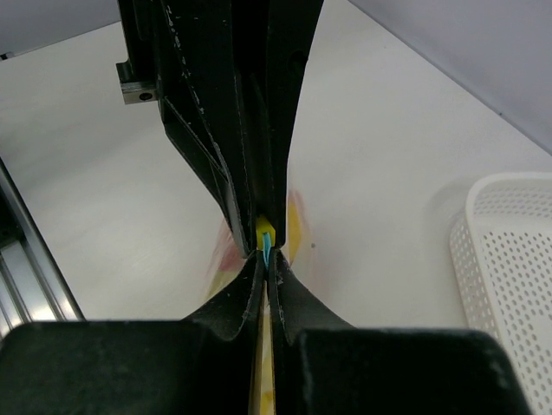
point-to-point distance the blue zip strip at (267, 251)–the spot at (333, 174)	14.8 inches.
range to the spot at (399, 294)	16.6 inches.
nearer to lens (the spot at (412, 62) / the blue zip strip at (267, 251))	The blue zip strip at (267, 251).
